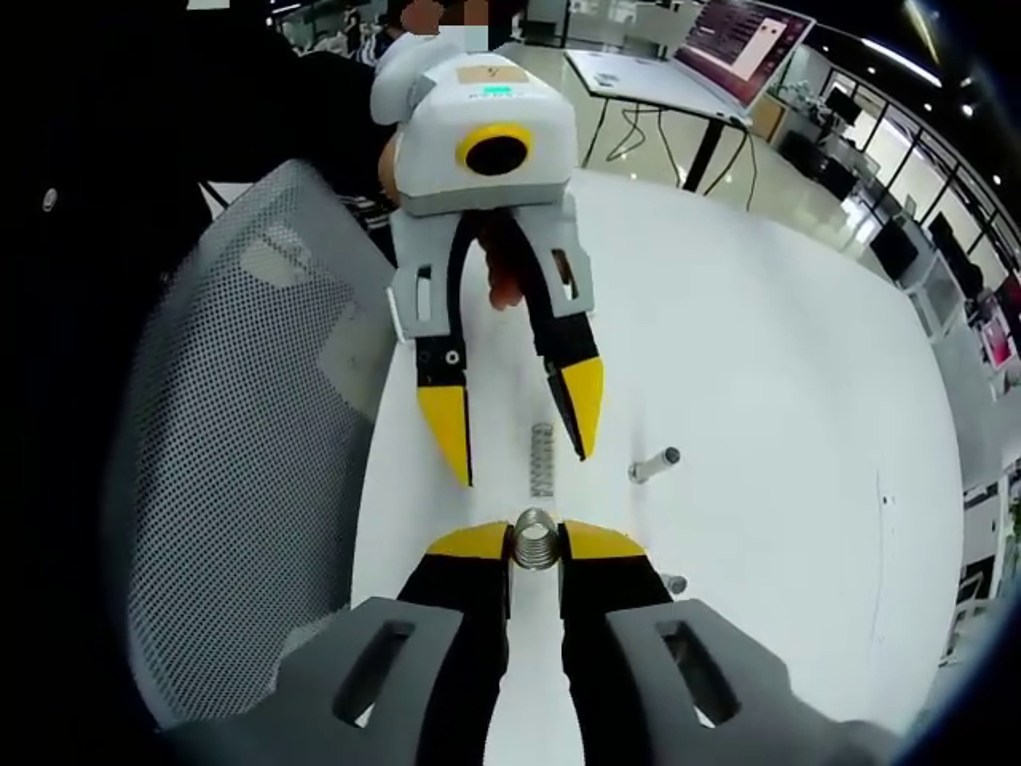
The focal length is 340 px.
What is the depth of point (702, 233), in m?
0.383
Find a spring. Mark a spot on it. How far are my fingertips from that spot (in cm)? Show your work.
Where the fingertips would meet: pixel (532, 533), depth: about 12.5 cm
Spring: pixel (540, 458), depth: about 23.9 cm
Forward = object depth - fingertip depth = 23.9 - 12.5 = 11.4 cm
Right of the fingertips: about 0.9 cm
Down from the fingertips: about -0.4 cm
Distance = sqrt(forward^2 + right^2 + down^2) = sqrt(11.4^2 + 0.9^2 + (-0.4)^2) = 11.4 cm
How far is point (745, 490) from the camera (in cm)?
23.2
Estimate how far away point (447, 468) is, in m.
0.235
